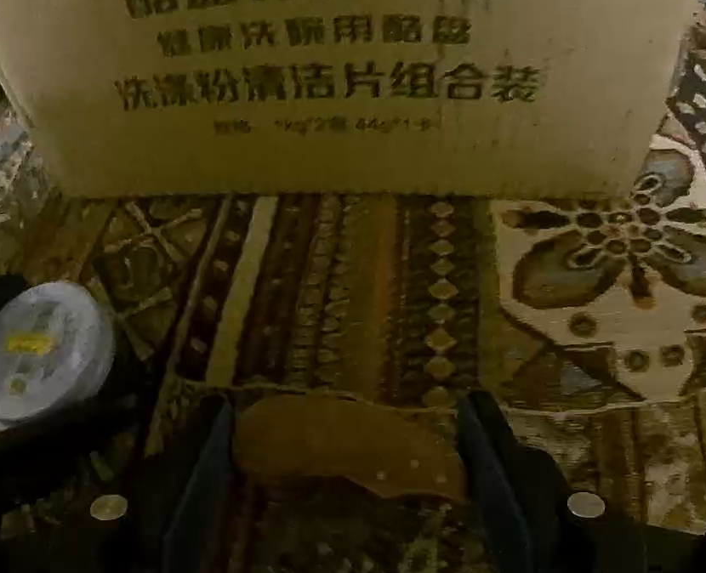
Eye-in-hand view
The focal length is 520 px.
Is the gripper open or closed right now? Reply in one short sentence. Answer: The gripper is open, with its jaws spread apart on either side of an orange-brown object.
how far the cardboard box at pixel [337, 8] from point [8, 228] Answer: Roughly 176 mm.
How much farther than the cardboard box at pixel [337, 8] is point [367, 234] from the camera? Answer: Roughly 54 mm.
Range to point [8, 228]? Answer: Around 200 mm.
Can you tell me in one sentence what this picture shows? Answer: A gripper's two dark jaws are on either side of an orange-brown object above a patterned textile, with a cardboard box printed with Chinese characters behind and a pale round object at the left.
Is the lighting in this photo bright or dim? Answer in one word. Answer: Dim
